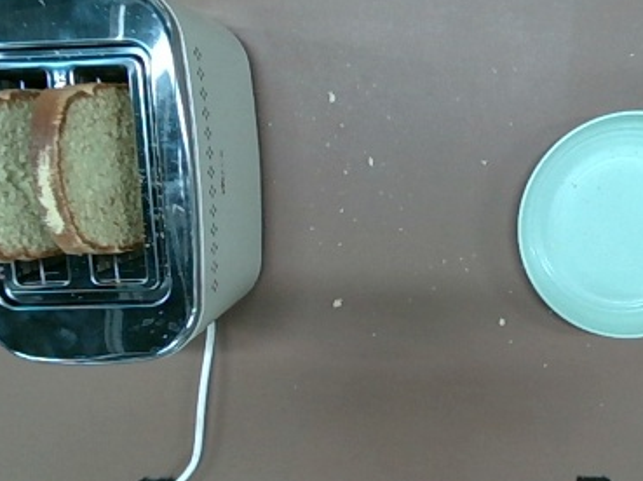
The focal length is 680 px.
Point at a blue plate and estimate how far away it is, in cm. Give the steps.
Location: (633, 210)
Edge pixels: (632, 112), (632, 337)
Size in the image = 337 − 112 = 225 px
Actual size ≈ 19.9 cm
Distance from the camera = focal length × actual size / size in the image = 680 × 19.9 / 225 = 60.1 cm
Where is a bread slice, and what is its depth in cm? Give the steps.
Location: (84, 124)
Edge pixels: (77, 86), (94, 251)
Size in the image = √((94 − 77)² + (251 − 86)²) = 166 px
Actual size ≈ 9.9 cm
Distance from the camera = focal length × actual size / size in the image = 680 × 9.9 / 166 = 40.6 cm
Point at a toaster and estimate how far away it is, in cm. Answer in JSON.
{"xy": [56, 28], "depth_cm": 41.3}
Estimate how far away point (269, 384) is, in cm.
63.4
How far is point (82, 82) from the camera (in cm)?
42.9
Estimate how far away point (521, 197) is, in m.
0.603
